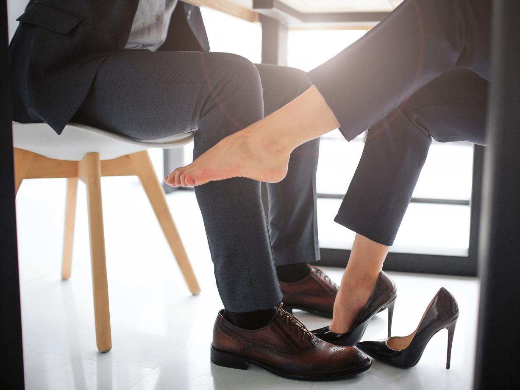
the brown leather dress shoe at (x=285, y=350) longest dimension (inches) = 11.0
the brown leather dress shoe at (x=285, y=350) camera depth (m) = 0.995
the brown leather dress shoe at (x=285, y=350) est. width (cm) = 10.8
